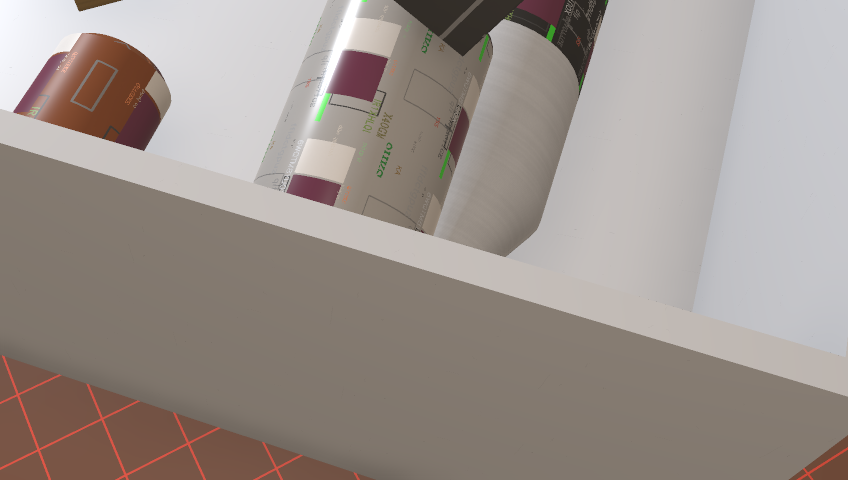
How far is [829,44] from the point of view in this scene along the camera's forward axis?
1.151 ft

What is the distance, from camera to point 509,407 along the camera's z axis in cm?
30.6

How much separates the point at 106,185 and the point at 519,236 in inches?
8.93

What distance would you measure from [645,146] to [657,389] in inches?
11.51

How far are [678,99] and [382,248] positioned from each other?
1.148 ft

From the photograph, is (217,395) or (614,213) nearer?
(217,395)

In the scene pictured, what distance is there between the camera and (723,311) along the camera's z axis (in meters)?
0.401

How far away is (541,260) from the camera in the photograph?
1.616 feet

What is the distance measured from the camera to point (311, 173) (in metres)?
0.343

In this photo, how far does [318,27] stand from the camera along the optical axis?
385 mm

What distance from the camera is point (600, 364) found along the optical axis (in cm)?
25.8

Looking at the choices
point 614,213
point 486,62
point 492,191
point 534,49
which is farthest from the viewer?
point 614,213

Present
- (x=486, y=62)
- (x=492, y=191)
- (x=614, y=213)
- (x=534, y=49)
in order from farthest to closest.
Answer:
(x=614, y=213)
(x=534, y=49)
(x=492, y=191)
(x=486, y=62)

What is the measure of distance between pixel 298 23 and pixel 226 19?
0.142ft

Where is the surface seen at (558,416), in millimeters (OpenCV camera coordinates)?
(43, 56, 299)

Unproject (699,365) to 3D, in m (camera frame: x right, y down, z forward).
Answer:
(0.070, 0.032, 0.240)

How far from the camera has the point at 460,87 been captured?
14.69 inches

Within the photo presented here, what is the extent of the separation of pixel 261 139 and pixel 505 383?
0.921ft

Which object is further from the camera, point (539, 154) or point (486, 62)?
point (539, 154)

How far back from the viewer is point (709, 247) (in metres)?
0.485

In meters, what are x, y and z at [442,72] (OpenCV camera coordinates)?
(0.007, -0.065, 0.366)

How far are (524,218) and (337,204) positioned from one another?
126mm
